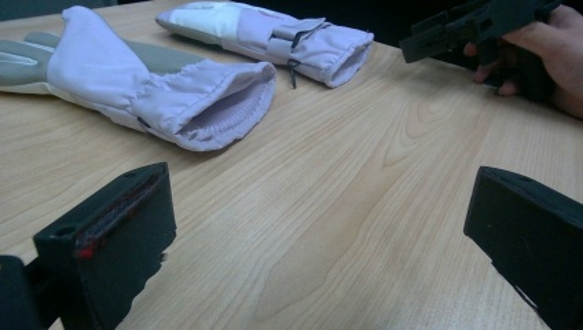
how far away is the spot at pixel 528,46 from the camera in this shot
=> approx. 0.255 m
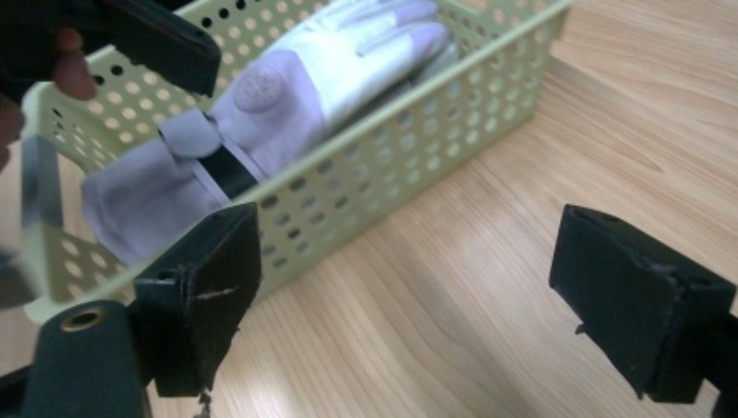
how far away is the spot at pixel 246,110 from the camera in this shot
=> approx. 0.200 m
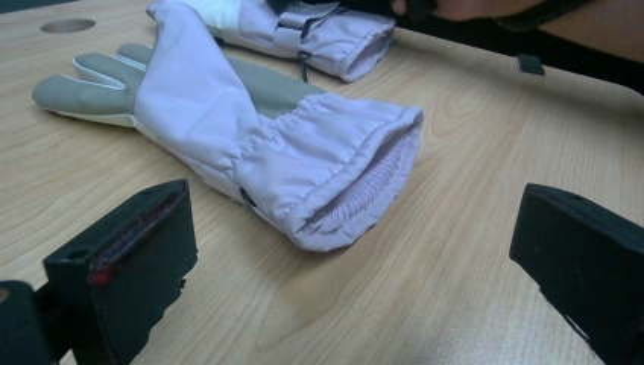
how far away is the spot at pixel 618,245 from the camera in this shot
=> approx. 0.061 m
